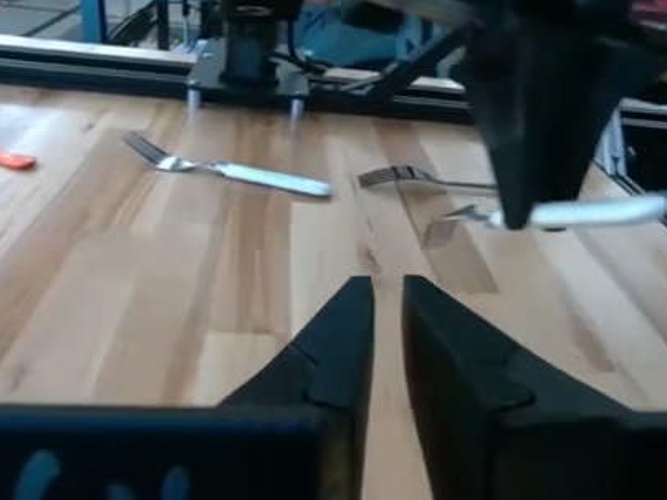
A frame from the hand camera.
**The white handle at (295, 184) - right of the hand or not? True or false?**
False.

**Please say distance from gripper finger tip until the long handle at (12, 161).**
~398 millimeters.

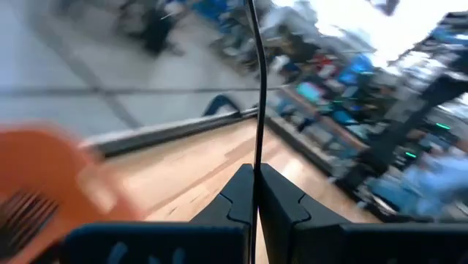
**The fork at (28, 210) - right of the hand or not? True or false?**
False.

